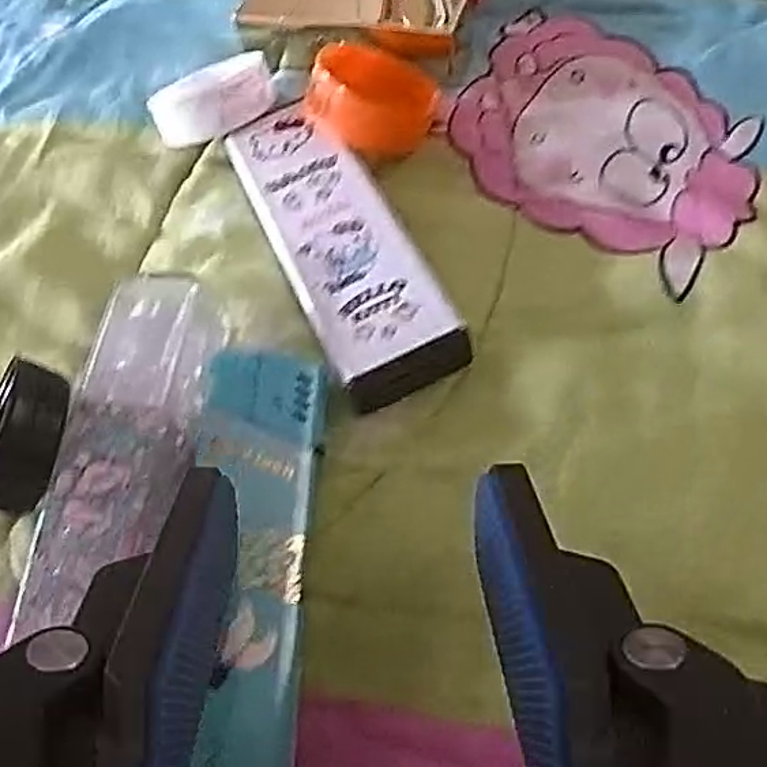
[request] Should someone behind the camera, looking the same way, grab the black jar with their left or right hand to avoid reaching across their body? Return JSON.
[reply] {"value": "left"}
[request] Does the left side of the frame lie nearer to the black jar than the right side does? Return JSON.
[reply] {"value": "yes"}
